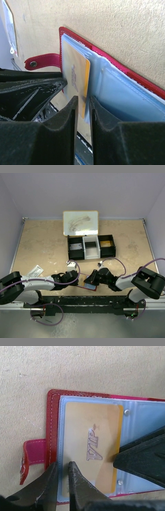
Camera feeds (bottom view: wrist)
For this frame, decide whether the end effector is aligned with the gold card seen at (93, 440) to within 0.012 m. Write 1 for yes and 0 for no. 0
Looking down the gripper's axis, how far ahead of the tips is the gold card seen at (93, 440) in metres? 0.020 m
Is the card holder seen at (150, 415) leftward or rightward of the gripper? right
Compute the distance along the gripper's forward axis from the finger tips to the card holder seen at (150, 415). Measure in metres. 0.050 m
